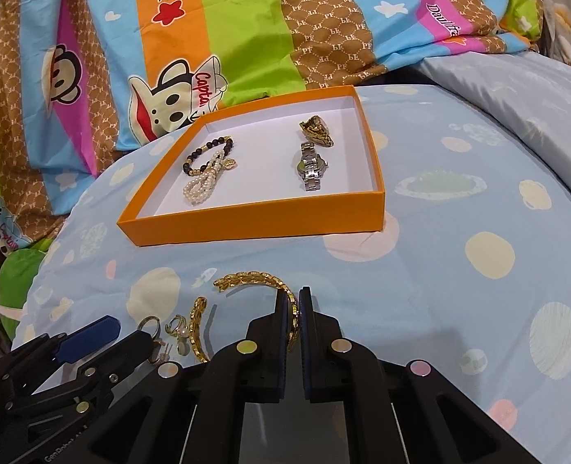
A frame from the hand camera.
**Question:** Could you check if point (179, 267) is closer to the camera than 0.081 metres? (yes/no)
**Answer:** no

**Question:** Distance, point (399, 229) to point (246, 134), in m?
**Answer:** about 0.222 metres

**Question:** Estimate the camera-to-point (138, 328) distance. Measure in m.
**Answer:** about 0.147 metres

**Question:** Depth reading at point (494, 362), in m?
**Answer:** about 0.078 metres

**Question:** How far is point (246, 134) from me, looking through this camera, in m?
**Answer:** about 0.294 metres

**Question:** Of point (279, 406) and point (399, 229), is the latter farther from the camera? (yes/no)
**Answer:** yes

